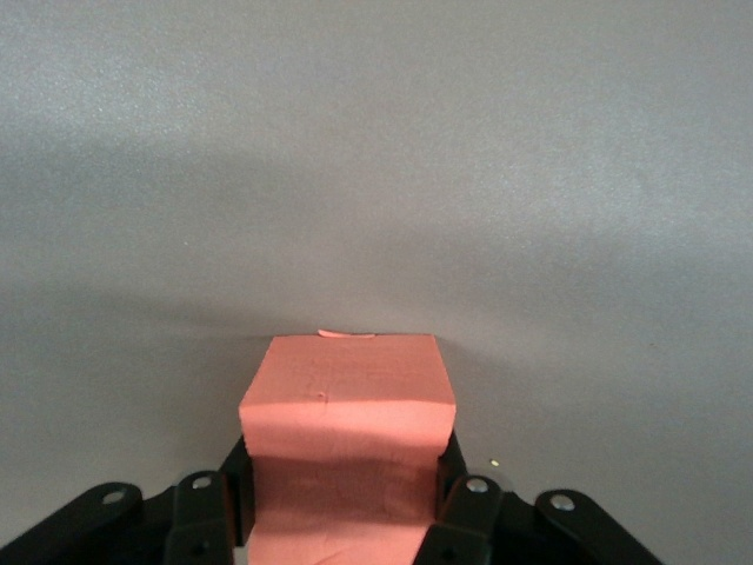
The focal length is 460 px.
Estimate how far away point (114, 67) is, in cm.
15.4
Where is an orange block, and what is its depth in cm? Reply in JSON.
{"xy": [348, 417], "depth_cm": 12.9}
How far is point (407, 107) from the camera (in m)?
0.16
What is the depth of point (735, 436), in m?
0.19
